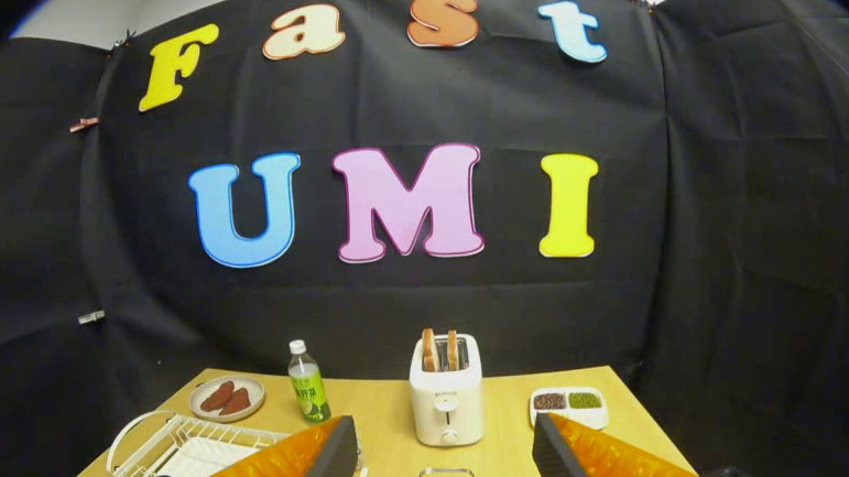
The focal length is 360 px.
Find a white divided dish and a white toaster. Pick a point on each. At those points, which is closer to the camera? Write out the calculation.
White divided dish: pixel (592, 416), depth ≈ 62.9 cm
White toaster: pixel (445, 391), depth ≈ 55.4 cm
Comparison: 55.4 < 62.9
Closer to the camera: white toaster
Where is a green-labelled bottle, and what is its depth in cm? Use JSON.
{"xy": [303, 372], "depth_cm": 61.9}
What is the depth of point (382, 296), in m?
0.880
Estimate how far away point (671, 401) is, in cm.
95.0
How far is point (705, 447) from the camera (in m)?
0.825
